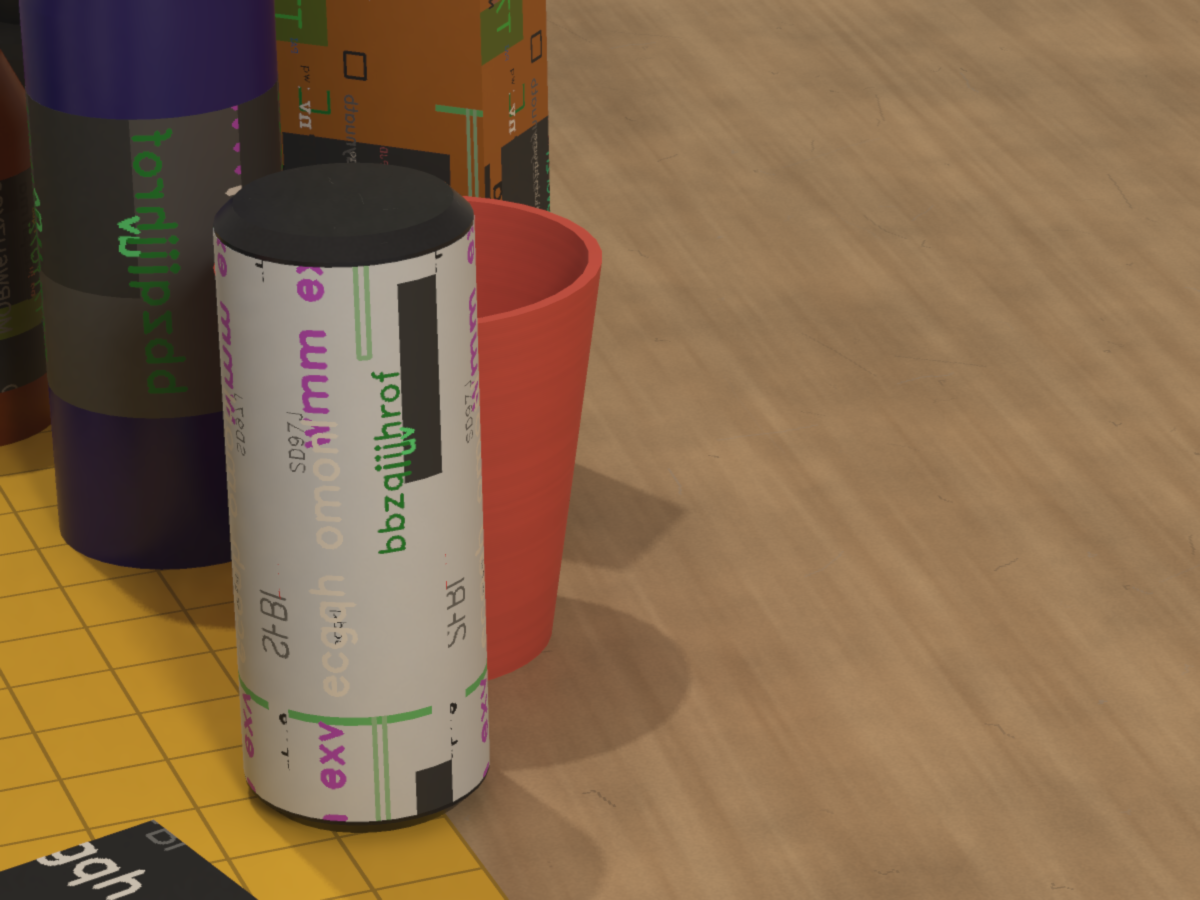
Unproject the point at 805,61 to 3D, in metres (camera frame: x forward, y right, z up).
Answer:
(1.301, 0.070, 0.132)

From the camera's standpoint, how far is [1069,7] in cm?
135.5

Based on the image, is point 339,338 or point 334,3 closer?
point 339,338

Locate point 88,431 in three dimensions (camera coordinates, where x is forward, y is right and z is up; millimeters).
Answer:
(922, -123, 4)

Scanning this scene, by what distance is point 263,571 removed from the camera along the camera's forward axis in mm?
787

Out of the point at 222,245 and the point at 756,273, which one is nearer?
the point at 222,245

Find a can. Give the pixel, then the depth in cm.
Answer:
[355,492], 77.3 cm

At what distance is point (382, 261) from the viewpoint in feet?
2.476

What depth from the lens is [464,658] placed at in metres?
0.801

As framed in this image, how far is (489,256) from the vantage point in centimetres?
89.7

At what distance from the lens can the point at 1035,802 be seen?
81.7 centimetres

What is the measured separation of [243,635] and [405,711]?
0.038m

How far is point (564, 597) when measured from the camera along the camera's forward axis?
0.914 metres

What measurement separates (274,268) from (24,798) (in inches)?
5.63

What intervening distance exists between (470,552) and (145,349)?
5.75 inches

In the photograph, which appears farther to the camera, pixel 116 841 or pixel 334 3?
pixel 334 3

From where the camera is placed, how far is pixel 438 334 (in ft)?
2.519

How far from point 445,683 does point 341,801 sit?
0.033 metres
